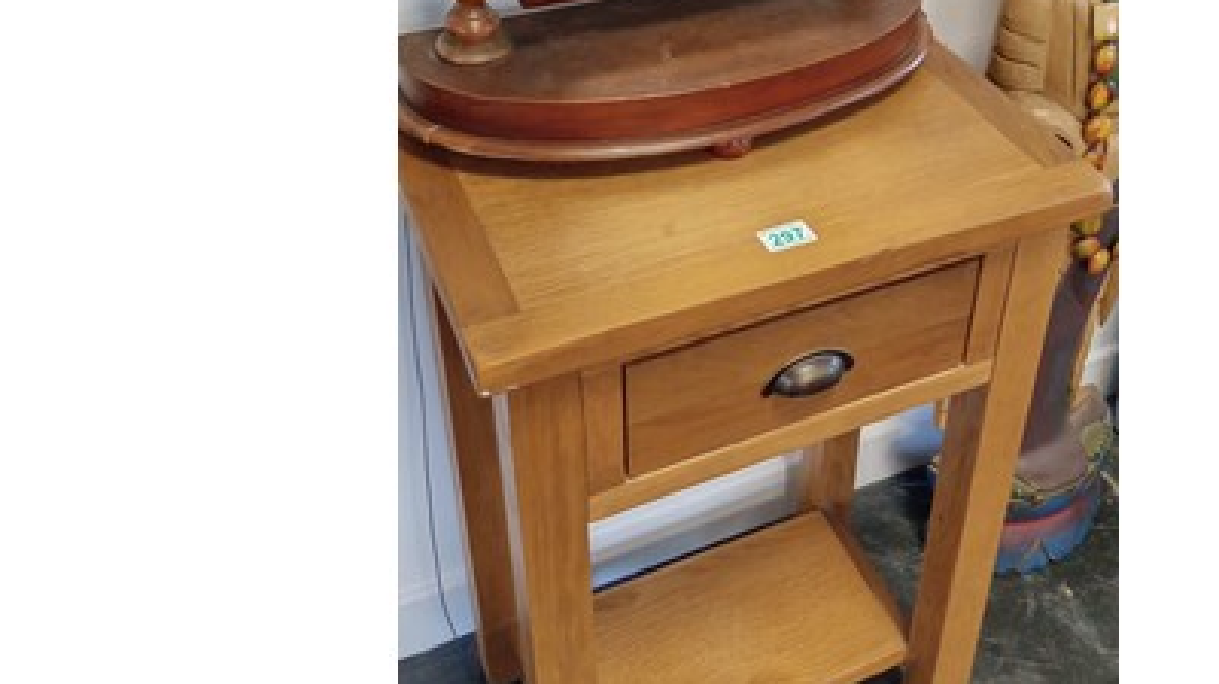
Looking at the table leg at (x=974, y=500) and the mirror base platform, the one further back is the table leg.
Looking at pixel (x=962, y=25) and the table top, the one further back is pixel (x=962, y=25).
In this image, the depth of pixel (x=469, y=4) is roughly 1.56 m.
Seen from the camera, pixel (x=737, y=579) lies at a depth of 2.09 m.
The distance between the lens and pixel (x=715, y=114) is 1.57 m.
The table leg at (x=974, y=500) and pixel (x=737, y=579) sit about 0.39 m from each other.
